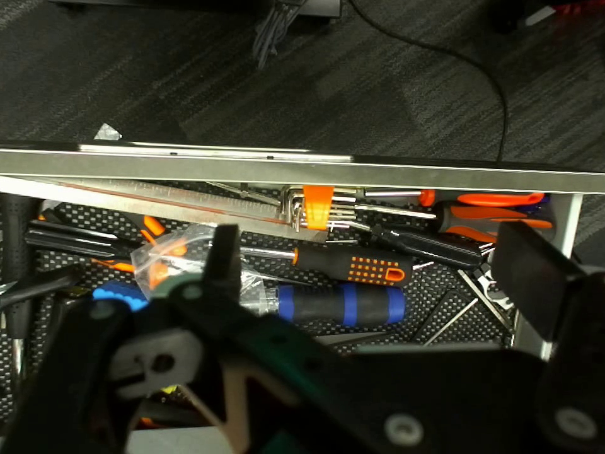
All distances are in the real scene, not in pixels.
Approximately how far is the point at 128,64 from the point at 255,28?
31.9cm

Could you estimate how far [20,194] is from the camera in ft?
1.175

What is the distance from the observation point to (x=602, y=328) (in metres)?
0.093

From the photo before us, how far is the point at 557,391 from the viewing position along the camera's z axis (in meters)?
0.078

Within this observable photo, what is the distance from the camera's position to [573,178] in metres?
0.373

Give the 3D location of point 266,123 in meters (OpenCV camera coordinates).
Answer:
(-0.093, -0.264, 1.174)

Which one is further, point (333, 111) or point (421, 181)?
point (333, 111)

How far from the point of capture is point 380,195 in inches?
15.59

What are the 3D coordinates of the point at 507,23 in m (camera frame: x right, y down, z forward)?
(0.517, -0.516, 1.157)

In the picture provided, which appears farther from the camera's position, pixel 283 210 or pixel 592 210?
pixel 592 210

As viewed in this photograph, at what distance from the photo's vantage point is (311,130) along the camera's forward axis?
1189 millimetres

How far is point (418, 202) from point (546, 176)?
0.338ft

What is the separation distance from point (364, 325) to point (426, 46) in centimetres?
96.6

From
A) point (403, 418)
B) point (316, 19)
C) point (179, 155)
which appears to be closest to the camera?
point (403, 418)

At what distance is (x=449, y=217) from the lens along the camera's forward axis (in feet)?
1.316

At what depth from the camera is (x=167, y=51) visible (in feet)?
3.637

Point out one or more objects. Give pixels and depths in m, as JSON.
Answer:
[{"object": "blue-banded handle", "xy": [341, 304], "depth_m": 0.409}, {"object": "orange-dotted screwdriver", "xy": [353, 264], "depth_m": 0.402}]

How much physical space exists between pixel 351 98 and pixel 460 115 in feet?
0.988
